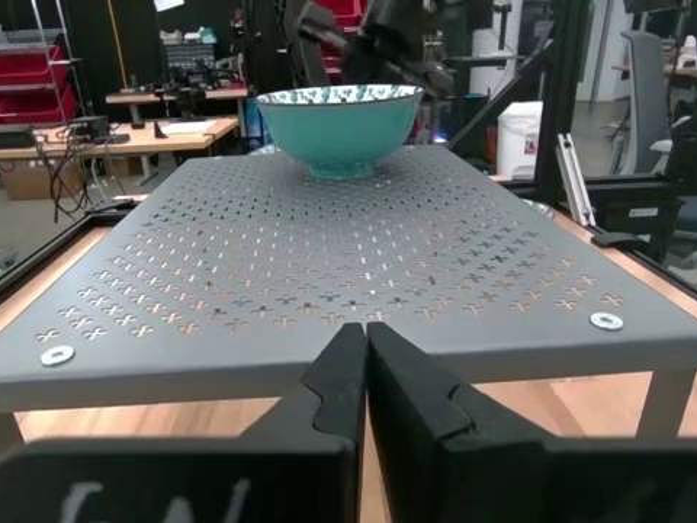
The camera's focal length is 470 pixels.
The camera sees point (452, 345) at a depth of 0.141 m.
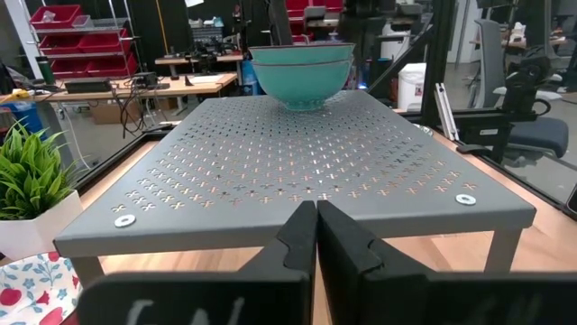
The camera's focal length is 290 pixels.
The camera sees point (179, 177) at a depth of 0.190 m.
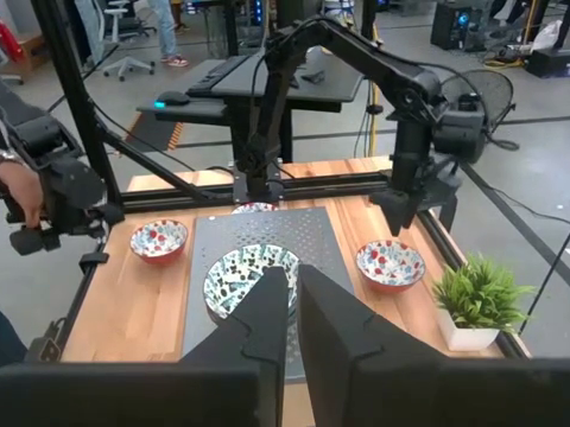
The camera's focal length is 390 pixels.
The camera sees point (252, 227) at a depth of 0.655 m.
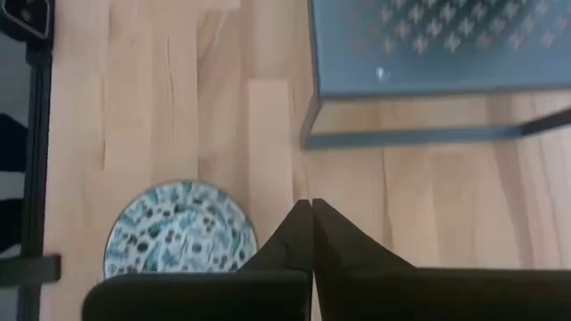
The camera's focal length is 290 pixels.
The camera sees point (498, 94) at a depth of 0.153 m.
